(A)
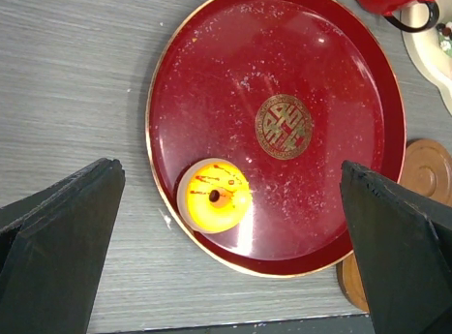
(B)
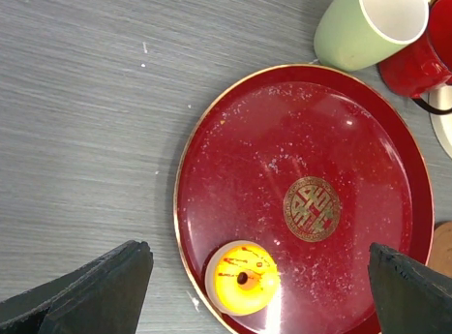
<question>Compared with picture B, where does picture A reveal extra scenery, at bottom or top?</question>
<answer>bottom</answer>
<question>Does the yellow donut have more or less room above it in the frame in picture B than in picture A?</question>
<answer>more</answer>
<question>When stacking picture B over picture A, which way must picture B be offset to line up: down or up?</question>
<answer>up</answer>
